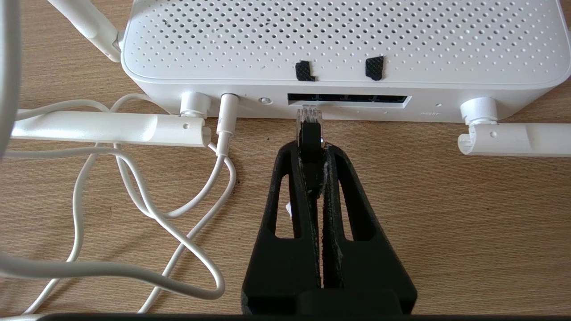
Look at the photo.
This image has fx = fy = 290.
Prompt: How far into the scene is point 432,161, counting from the camera?
Response: Approximately 147 mm.

Prompt: Point 191,185 or point 312,51, farther from camera?
Response: Point 191,185.

Prompt: In this image, which is closer: point 188,127 or point 170,107?
Response: Point 188,127.

Prompt: Let me know the depth of point 187,133.
Response: Approximately 130 mm.

Prompt: distance point 170,107 and point 312,51
Response: Approximately 80 mm.

